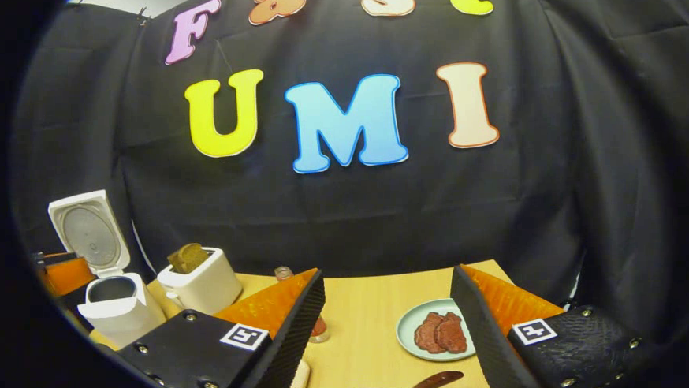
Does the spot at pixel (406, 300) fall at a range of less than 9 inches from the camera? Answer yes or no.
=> No
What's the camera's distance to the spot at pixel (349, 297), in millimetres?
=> 599 millimetres
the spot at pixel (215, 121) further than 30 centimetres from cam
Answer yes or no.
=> Yes
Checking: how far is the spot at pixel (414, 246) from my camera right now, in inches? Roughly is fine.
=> 29 inches
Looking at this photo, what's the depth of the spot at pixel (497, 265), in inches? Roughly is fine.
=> 22 inches
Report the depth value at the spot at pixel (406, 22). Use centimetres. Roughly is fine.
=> 62 centimetres
